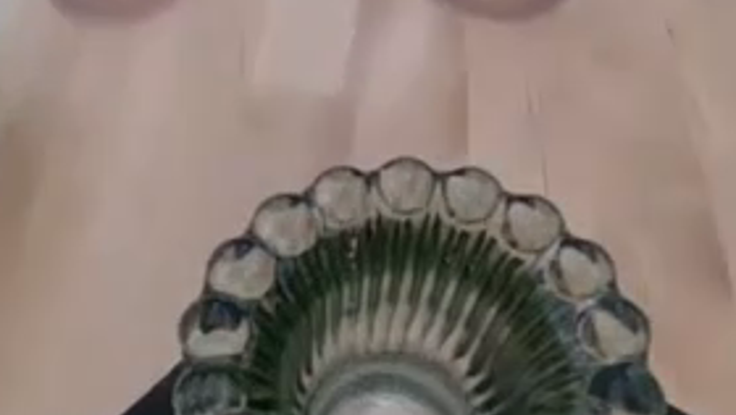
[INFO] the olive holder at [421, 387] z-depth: 3 in.
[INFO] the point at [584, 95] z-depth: 15 in.
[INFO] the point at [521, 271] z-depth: 3 in.
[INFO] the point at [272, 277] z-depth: 3 in.
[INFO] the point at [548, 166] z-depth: 13 in.
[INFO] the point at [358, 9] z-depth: 16 in.
